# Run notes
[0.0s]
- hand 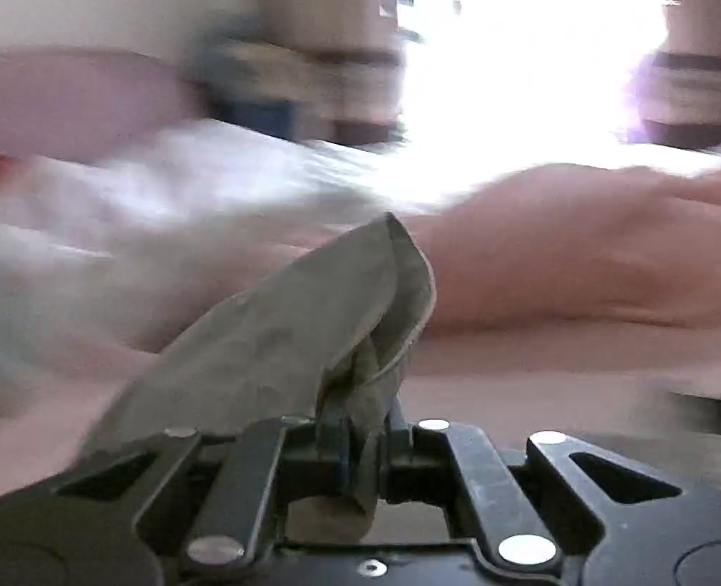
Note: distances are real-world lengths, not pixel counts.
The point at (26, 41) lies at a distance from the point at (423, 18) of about 224 cm.
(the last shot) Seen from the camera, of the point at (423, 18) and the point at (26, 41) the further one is the point at (423, 18).
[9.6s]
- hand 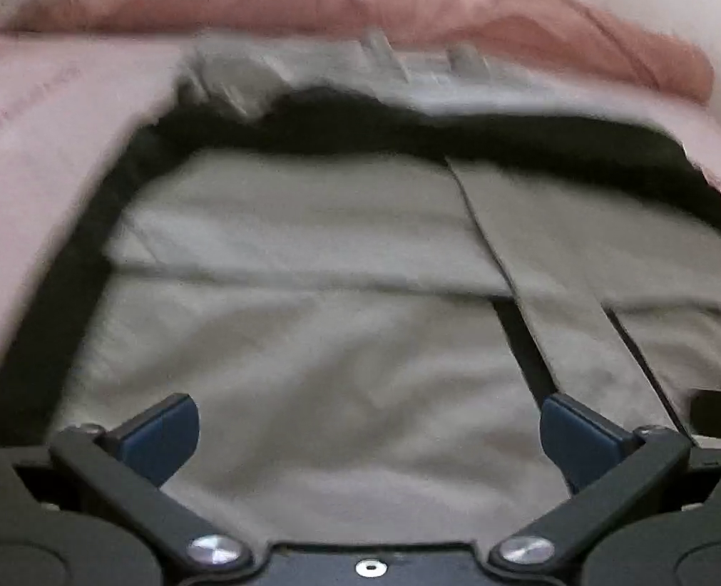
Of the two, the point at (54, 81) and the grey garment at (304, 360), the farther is the point at (54, 81).
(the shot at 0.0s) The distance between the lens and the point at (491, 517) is 7 cm.
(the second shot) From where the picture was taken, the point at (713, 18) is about 145 cm away.
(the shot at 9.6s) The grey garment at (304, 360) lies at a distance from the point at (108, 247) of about 13 cm.
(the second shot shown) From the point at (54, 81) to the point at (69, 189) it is 25 cm.
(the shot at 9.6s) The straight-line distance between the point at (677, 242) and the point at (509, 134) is 17 cm.
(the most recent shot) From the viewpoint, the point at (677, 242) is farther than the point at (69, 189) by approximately 6 cm.
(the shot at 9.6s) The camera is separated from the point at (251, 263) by 27 cm.
